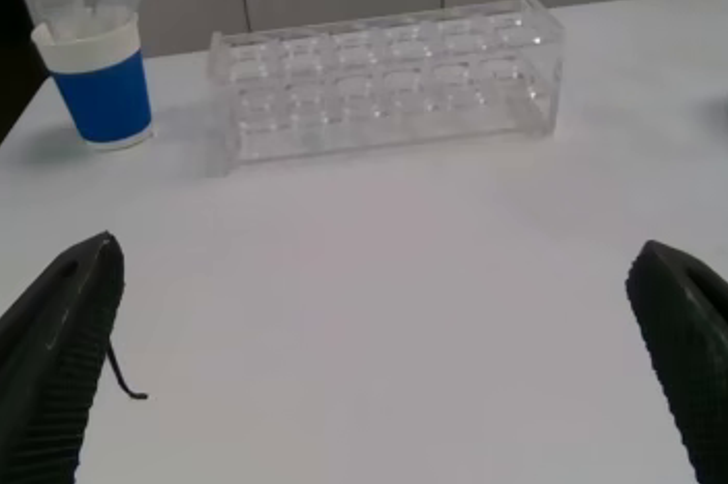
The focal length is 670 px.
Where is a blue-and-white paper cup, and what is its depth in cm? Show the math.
Position in the image: (98, 69)
Edges: (85, 37), (102, 149)
Span in the image = √((102 - 85)² + (149 - 37)²) = 113 px
True span ≈ 8.6 cm
Distance from the camera = focal length × true span / span in the image = 670 × 8.6 / 113 = 51.0 cm
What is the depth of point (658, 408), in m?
0.291
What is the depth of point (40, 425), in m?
0.085
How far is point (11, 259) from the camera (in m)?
0.432
